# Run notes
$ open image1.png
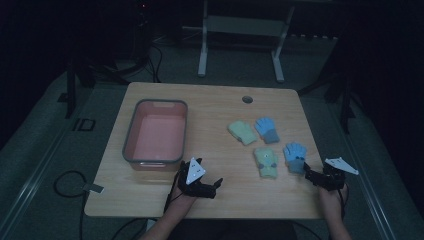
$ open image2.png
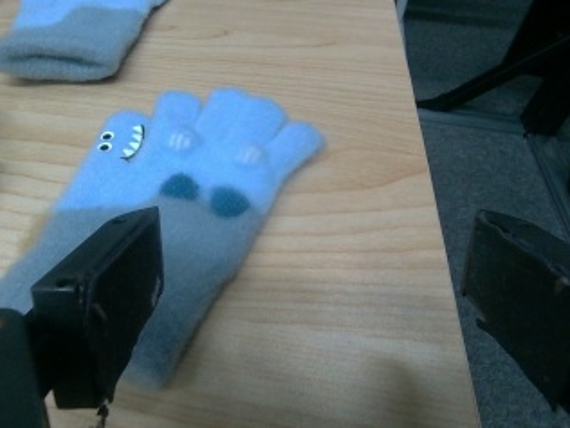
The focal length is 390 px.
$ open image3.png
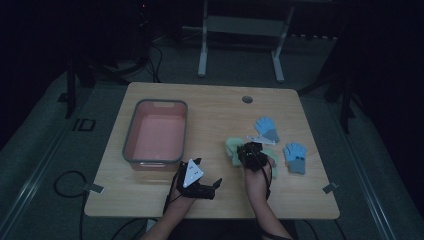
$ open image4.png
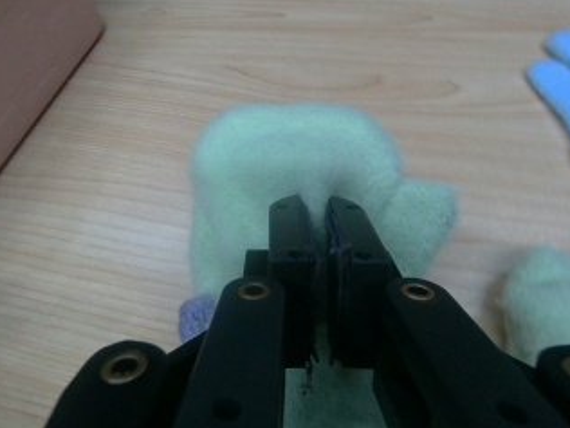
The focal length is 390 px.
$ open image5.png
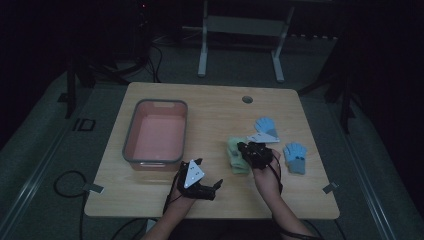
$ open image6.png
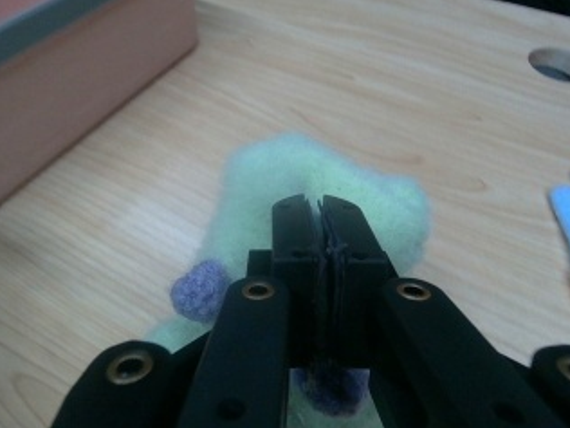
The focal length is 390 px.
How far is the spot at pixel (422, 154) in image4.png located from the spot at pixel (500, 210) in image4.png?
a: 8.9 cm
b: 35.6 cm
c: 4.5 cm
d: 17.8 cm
c: 4.5 cm

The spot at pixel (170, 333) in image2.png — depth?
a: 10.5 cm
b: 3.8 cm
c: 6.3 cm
a: 10.5 cm

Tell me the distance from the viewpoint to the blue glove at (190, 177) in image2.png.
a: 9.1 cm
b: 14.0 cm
b: 14.0 cm

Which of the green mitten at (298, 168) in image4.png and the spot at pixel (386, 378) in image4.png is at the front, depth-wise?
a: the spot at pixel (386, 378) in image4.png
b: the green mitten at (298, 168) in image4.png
a: the spot at pixel (386, 378) in image4.png

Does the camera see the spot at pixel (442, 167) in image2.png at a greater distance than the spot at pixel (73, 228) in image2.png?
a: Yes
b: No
a: Yes

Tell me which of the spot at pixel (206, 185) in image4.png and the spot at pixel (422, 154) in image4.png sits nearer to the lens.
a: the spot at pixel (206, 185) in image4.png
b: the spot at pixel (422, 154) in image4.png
a: the spot at pixel (206, 185) in image4.png

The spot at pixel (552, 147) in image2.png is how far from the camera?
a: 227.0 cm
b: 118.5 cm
b: 118.5 cm

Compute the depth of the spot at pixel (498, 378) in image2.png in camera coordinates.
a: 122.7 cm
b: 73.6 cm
b: 73.6 cm

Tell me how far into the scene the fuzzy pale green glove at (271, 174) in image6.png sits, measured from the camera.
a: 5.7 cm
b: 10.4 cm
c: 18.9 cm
b: 10.4 cm

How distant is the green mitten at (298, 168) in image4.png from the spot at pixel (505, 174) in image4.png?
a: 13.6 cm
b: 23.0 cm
a: 13.6 cm

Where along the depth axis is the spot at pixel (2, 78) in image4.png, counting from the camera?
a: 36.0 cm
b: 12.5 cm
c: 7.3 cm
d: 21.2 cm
d: 21.2 cm

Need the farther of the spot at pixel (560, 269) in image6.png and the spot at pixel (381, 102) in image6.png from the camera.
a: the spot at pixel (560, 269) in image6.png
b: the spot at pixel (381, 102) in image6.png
b: the spot at pixel (381, 102) in image6.png

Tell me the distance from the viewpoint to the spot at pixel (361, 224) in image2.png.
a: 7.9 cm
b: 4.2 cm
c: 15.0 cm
c: 15.0 cm

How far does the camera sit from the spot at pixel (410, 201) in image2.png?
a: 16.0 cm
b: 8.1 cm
a: 16.0 cm

